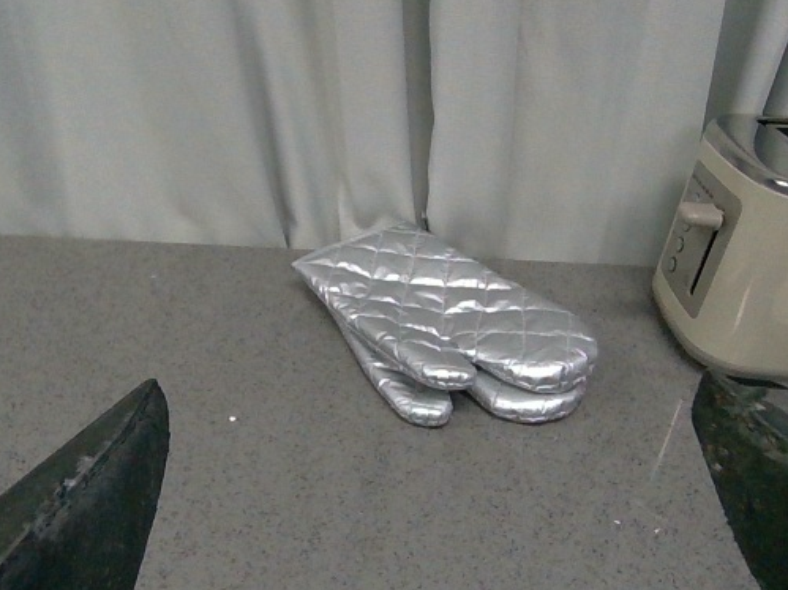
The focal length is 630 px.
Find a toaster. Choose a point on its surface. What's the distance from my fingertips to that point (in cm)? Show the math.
Where the fingertips would meet: pixel (428, 392), depth ≈ 10.2 cm
Toaster: pixel (763, 272), depth ≈ 47.4 cm
Ahead = object depth - fingertip depth = 47.4 - 10.2 = 37.2 cm
Right of the fingertips ≈ 29.2 cm
Down from the fingertips ≈ -2.3 cm
Straight-line distance = sqrt(ahead^2 + right^2 + down^2) = sqrt(37.2^2 + 29.2^2 + (-2.3)^2) = 47.3 cm
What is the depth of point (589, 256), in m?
0.693
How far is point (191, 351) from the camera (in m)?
0.550
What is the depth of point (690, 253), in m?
0.540
